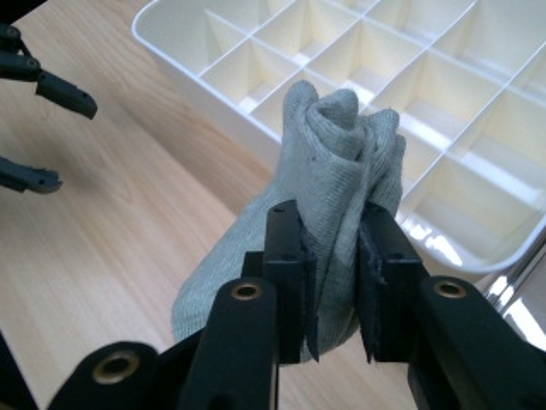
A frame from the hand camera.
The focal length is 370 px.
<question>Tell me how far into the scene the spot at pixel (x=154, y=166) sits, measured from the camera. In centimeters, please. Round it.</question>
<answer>31 centimeters</answer>
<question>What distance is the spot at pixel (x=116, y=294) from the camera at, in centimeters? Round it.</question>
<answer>27 centimeters</answer>
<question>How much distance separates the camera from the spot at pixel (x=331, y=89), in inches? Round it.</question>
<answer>10 inches</answer>
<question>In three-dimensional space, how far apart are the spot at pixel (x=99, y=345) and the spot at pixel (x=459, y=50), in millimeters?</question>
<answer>339 millimeters</answer>
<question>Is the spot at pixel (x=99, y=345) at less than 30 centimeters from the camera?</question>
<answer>Yes</answer>
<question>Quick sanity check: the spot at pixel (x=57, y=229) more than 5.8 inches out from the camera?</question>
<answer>Yes</answer>
